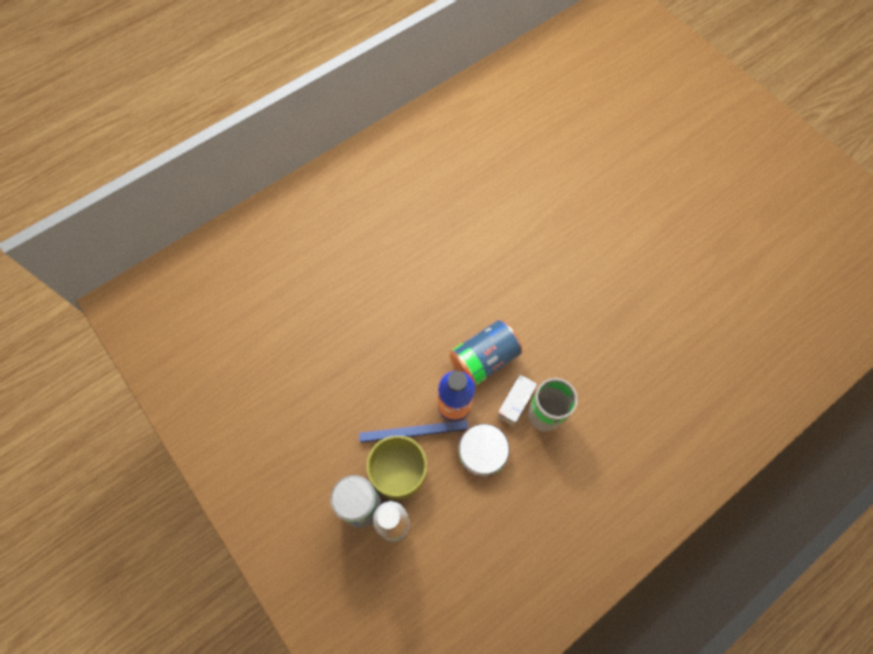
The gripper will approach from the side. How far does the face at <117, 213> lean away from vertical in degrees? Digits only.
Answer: 0
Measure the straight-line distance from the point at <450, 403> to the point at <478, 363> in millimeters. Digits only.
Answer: 98
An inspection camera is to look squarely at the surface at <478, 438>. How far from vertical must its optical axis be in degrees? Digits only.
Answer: 0
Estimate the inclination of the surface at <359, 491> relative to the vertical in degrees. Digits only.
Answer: 90
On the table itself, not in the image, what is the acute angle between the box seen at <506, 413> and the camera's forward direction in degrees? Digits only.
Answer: 30
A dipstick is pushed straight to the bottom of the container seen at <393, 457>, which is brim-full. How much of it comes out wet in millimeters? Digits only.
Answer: 53
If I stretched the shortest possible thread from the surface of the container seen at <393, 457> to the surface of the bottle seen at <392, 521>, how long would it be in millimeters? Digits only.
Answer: 15
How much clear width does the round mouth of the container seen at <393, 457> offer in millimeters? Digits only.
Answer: 90
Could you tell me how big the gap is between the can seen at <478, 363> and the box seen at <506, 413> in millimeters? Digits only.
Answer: 29
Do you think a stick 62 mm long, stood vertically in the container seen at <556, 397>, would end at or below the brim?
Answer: Yes.
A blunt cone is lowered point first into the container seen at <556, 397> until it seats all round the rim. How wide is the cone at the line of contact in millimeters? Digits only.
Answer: 61
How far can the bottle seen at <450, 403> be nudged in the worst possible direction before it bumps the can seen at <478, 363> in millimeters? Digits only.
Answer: 9
